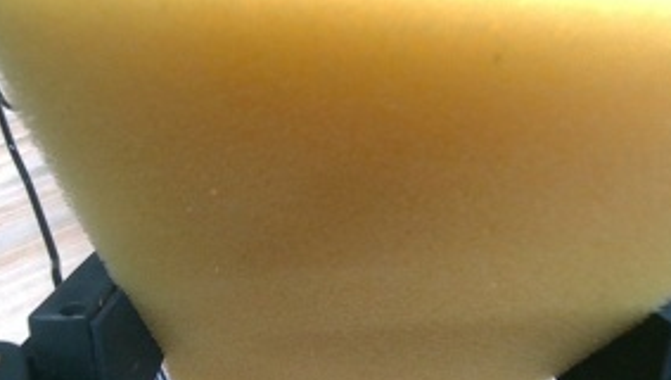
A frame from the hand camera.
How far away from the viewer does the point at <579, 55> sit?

~30 millimeters

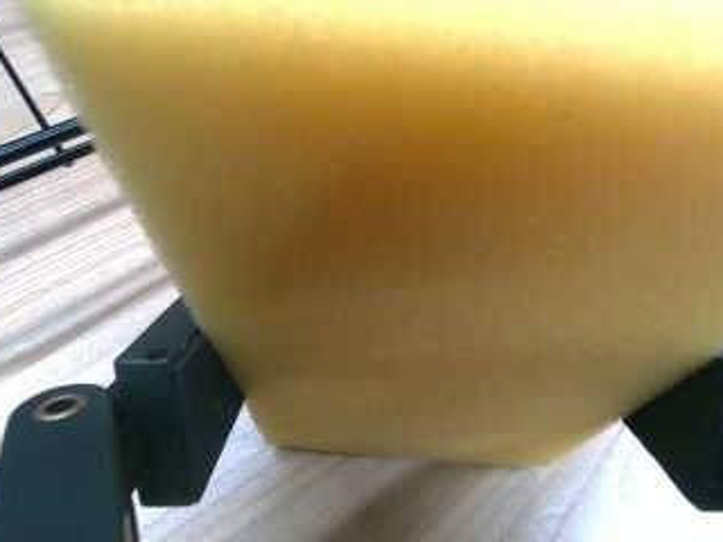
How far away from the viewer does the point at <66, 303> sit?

~144 millimeters

